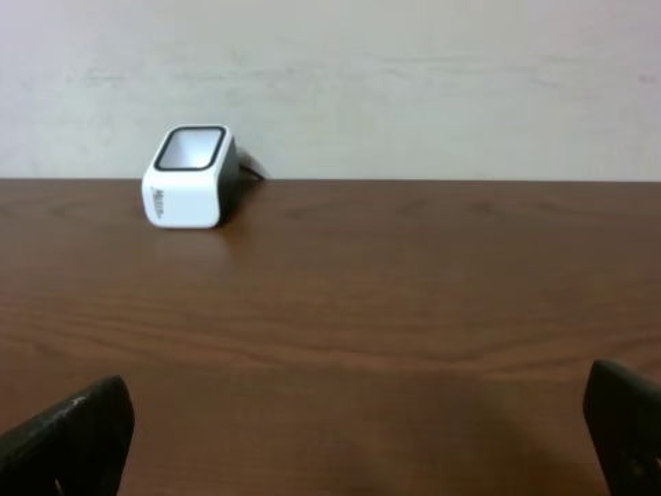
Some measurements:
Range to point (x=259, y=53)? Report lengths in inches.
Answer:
About 21.5 inches
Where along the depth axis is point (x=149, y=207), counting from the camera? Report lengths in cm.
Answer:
About 50.6 centimeters
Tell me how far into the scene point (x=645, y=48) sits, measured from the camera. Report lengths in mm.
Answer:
About 490 millimeters
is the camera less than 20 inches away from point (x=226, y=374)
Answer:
Yes
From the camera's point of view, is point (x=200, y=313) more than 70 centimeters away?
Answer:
No
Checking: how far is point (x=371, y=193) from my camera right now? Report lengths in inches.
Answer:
About 22.5 inches
